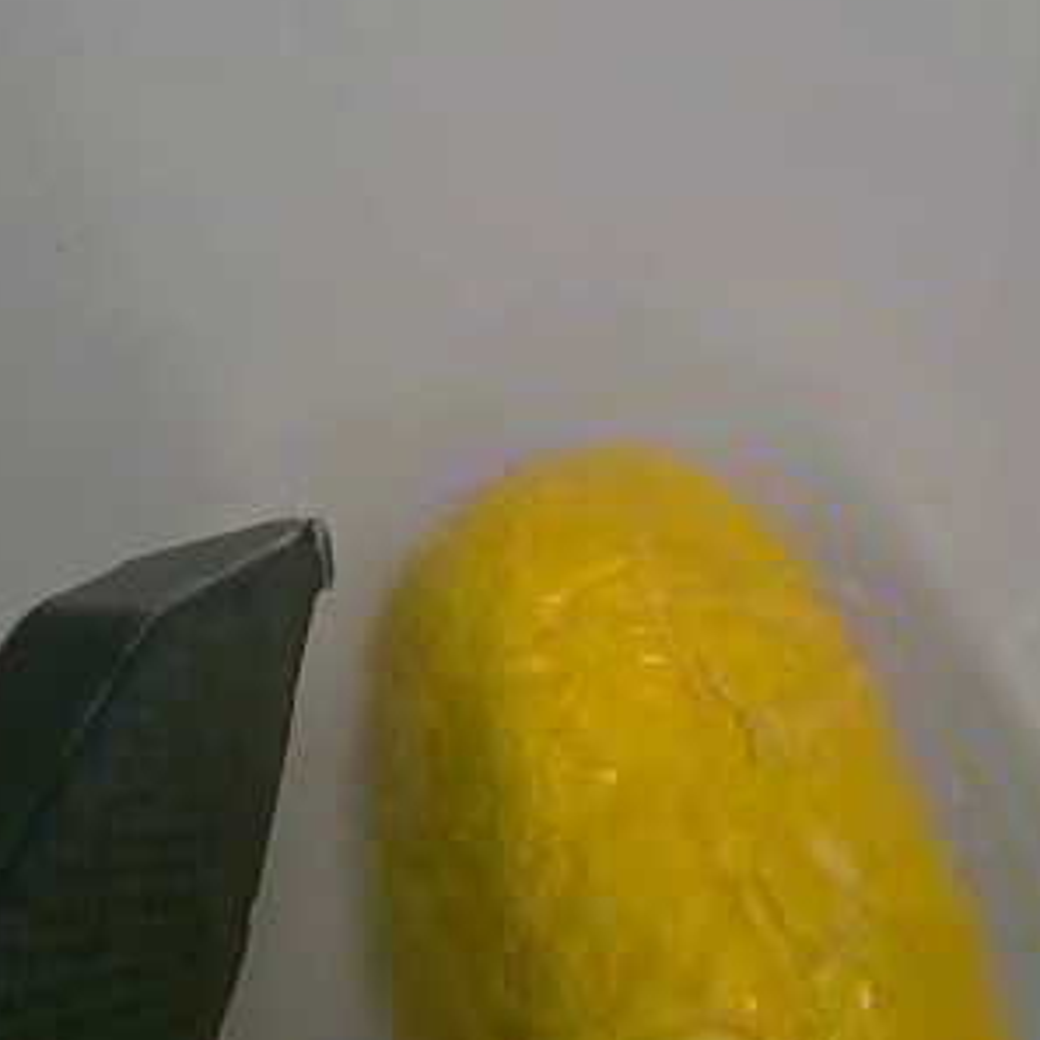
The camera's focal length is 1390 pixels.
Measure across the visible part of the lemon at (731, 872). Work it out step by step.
Real size ≈ 4.0 cm
Edges: (386, 902), (944, 855)
Size in pixels = √((944 − 386)² + (902 − 855)²) = 560 px
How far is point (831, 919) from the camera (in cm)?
8.9
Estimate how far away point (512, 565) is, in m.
0.100
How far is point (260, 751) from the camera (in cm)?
8.2
